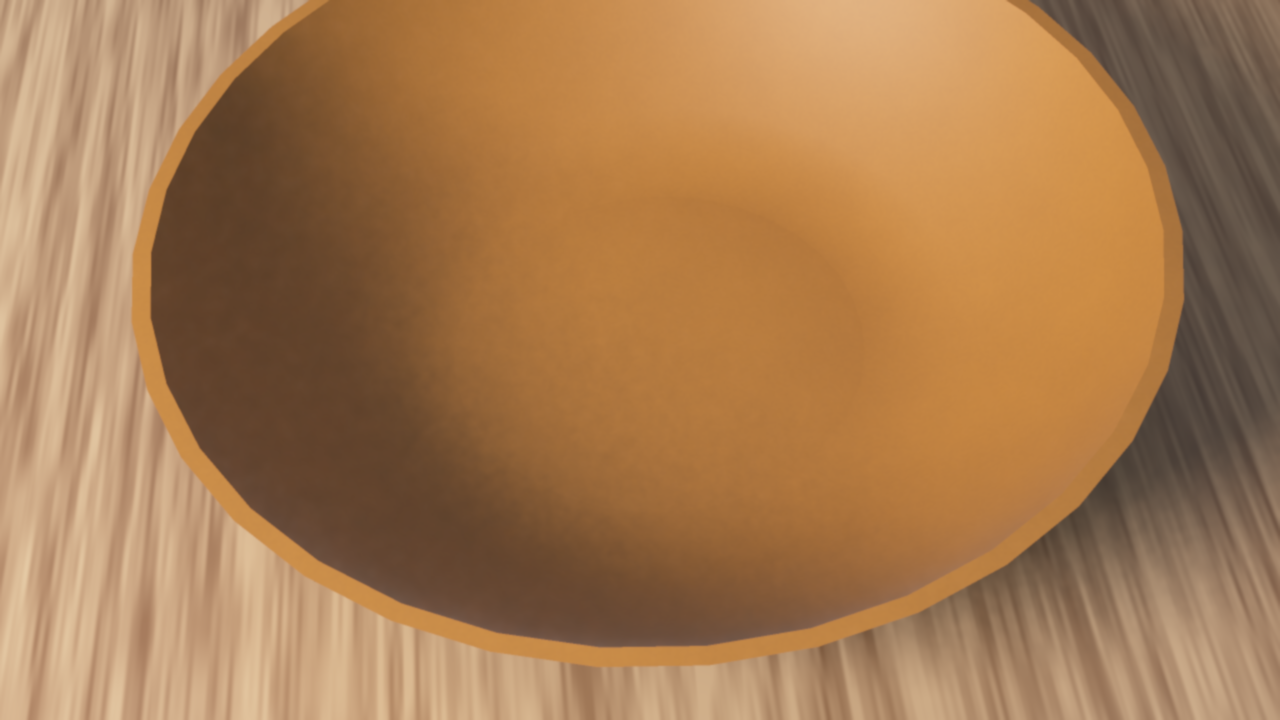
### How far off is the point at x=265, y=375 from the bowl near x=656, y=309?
The actual distance between the bowl near x=656, y=309 and the point at x=265, y=375 is close to 7.2 centimeters.

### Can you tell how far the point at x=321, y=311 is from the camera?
The point at x=321, y=311 has a depth from the camera of 31.2 centimeters.

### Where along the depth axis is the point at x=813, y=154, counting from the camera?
The estimated depth of the point at x=813, y=154 from the camera is 34.0 centimeters.

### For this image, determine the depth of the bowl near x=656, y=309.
The bowl near x=656, y=309 has a depth from the camera of 32.1 centimeters.

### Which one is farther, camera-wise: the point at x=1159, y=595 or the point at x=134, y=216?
Between the point at x=1159, y=595 and the point at x=134, y=216, the more distant from the lens is the point at x=134, y=216.

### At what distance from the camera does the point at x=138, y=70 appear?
The estimated depth of the point at x=138, y=70 from the camera is 37.4 centimeters.

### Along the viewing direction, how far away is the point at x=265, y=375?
The point at x=265, y=375 appears at a camera distance of 29.4 centimeters.

